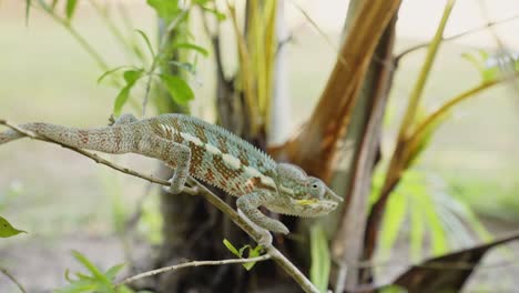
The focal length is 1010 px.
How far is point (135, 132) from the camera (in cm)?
69.0
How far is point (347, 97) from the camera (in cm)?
90.1
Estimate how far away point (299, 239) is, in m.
1.042
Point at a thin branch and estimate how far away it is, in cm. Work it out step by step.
Position in the image: (192, 264)
Endpoints: (118, 283), (270, 255)
Apparent span = sqrt((270 - 118)**2 + (283 - 255)**2) = 155 px
Physical span ~ 10.5 cm
Depth = focal length * physical span / apparent span = 1010 * 10.5 / 155 = 68.4 cm
